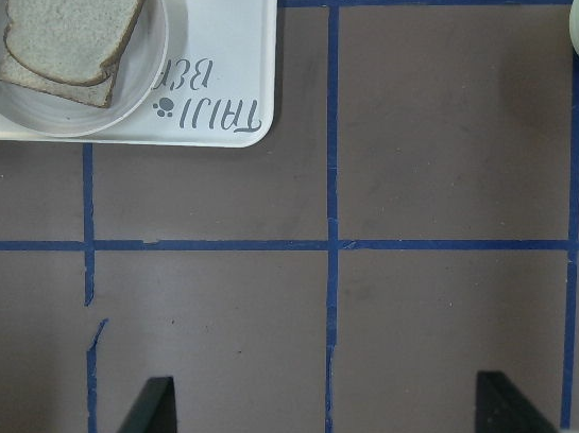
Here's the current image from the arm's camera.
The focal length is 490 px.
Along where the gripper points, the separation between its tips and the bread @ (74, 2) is 303 mm.
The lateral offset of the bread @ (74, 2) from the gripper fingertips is 201 mm to the left.
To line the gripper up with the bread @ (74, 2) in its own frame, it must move 208 mm up.
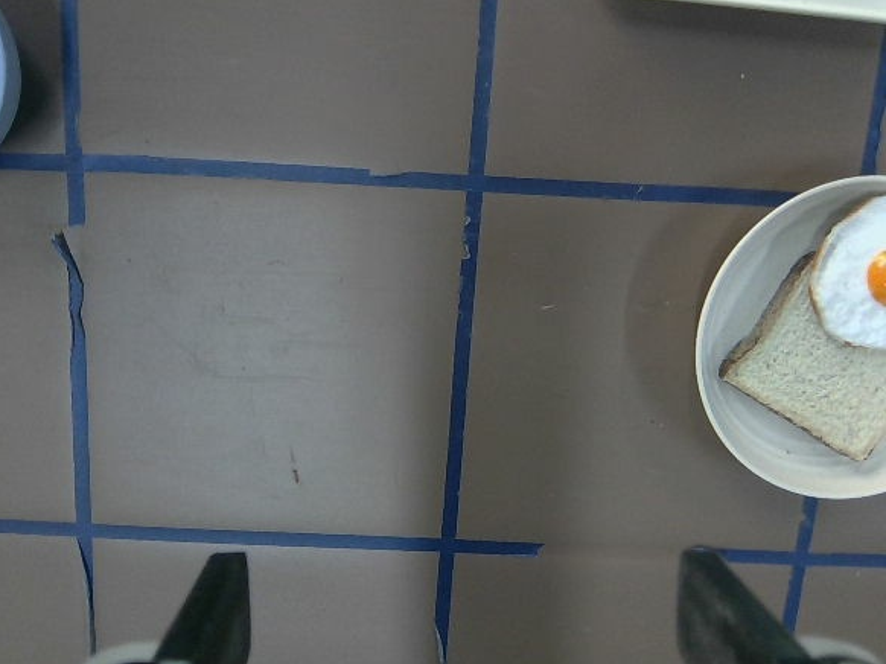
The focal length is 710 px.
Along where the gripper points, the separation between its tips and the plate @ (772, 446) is 291 mm.
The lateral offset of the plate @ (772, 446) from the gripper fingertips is 224 mm to the right.
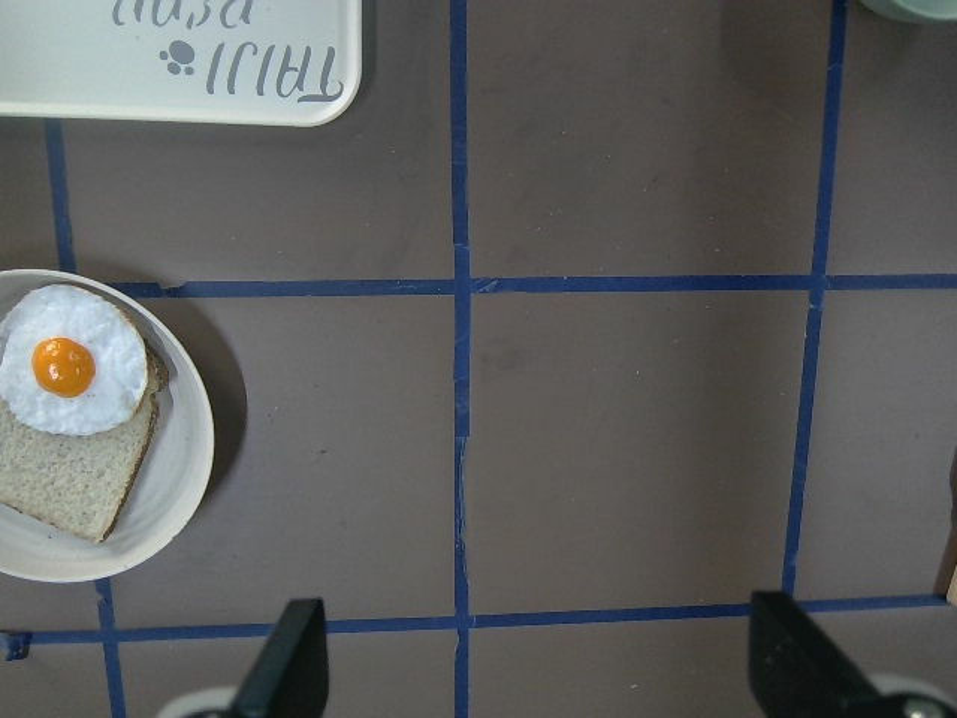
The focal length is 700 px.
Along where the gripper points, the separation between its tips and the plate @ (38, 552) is 282 mm.
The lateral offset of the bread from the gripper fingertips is 273 mm to the left.
